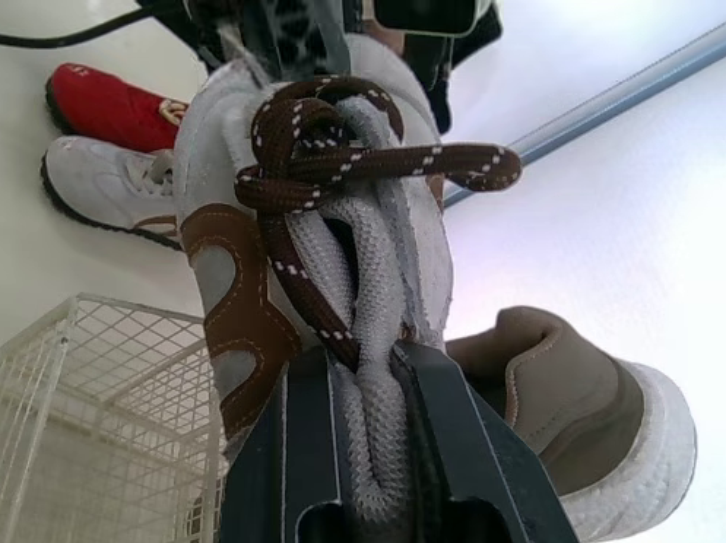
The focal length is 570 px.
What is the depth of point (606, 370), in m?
0.239
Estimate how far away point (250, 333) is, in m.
0.097
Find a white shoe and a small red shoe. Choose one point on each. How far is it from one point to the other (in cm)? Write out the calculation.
White shoe: at (114, 189), depth ≈ 42.7 cm
Small red shoe: at (91, 102), depth ≈ 45.0 cm
Difference in the image plane ≈ 8.0 cm
Depth difference = 45.0 - 42.7 = 2.3 cm
Straight-line distance = √(difference in the image plane² + depth difference²) = √(8.0² + 2.3²) = 8.3 cm
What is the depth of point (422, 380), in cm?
7.6
